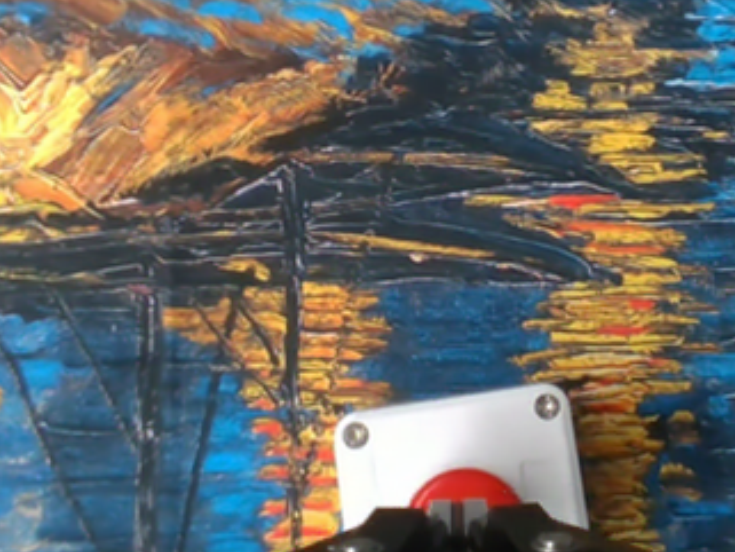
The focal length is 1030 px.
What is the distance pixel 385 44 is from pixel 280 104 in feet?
0.139

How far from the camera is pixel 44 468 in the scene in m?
0.358

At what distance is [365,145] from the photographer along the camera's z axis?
360 mm

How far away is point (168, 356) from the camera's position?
0.358 metres

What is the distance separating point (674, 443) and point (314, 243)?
0.139 meters

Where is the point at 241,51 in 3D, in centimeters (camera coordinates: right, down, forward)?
(-4.4, -7.9, 36.7)

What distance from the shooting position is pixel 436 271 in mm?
353

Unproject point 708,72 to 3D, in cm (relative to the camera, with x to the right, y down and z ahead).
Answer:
(12.0, -7.2, 35.2)

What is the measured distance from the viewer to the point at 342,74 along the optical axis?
36.3 cm

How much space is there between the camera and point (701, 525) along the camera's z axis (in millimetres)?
337

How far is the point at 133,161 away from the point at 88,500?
114 millimetres

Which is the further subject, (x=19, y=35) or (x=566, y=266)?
(x=19, y=35)

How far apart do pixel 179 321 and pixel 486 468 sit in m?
0.127

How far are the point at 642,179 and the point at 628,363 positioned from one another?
2.50 inches

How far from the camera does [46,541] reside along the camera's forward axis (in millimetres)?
355

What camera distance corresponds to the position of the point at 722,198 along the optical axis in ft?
1.140

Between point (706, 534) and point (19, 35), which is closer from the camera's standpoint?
point (706, 534)

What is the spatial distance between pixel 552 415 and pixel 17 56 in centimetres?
22.5

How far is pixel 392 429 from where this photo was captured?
0.288m

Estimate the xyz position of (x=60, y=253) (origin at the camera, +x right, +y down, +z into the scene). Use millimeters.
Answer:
(-103, -8, 365)

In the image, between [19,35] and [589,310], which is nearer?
[589,310]
